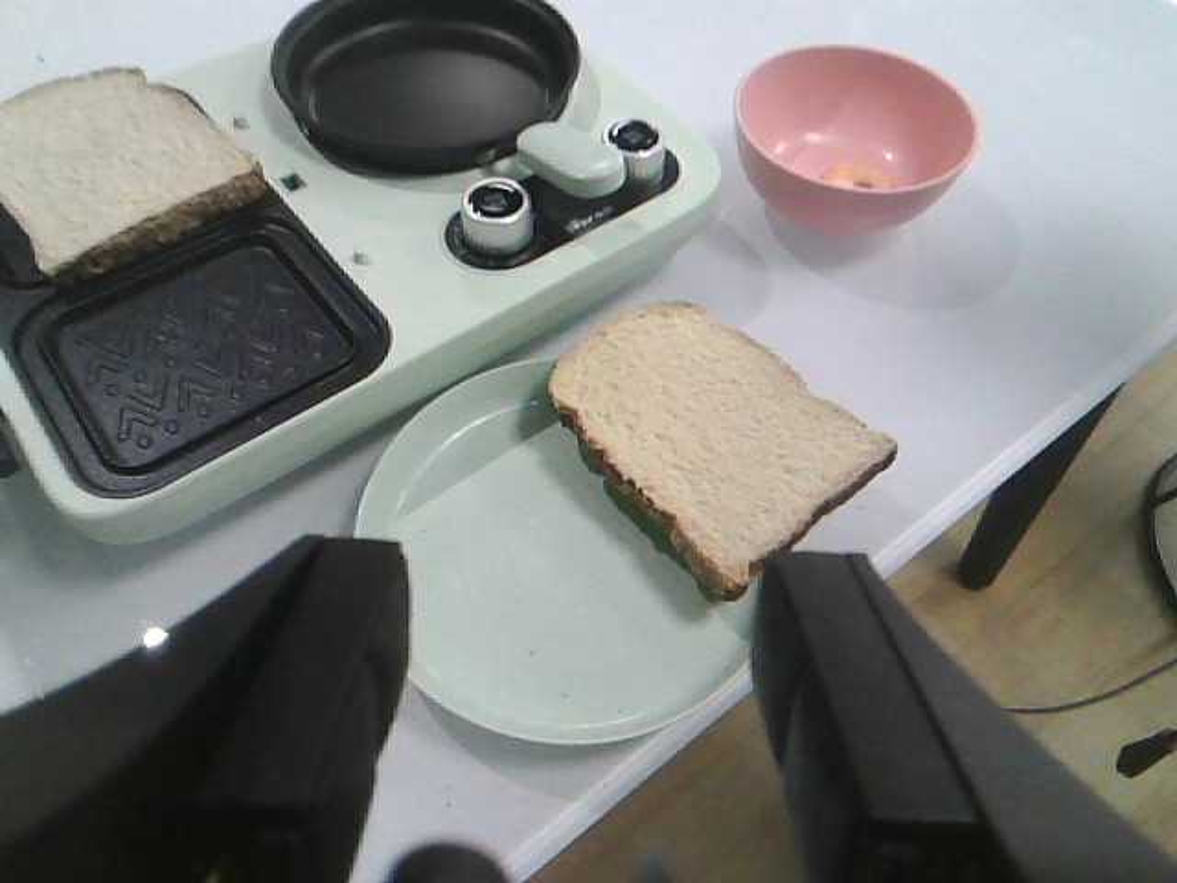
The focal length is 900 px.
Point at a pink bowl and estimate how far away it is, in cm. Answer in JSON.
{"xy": [859, 118], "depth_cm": 56.1}
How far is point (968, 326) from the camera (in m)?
0.50
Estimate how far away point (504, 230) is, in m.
0.42
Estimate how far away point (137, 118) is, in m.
0.47
